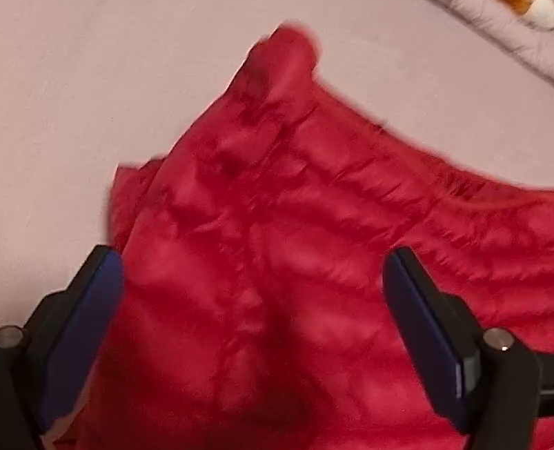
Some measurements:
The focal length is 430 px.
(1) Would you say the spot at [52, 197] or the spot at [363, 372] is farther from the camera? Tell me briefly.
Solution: Farther: the spot at [52, 197]
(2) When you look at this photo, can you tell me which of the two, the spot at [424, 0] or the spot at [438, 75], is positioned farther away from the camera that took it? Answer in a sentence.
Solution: My answer is the spot at [424, 0].
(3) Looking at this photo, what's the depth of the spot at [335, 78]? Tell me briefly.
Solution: Maybe 41.6 cm.
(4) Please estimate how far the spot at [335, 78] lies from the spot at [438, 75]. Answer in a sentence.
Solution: It's about 20.4 cm.
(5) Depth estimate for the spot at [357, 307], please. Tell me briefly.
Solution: About 19.8 cm.
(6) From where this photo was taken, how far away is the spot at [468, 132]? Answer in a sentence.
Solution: I'd estimate 49.4 cm.
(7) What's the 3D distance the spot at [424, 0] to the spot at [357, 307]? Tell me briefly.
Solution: About 66.9 cm, straight-line.
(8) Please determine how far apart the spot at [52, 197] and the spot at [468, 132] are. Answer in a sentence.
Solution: My estimate is 47.3 cm.
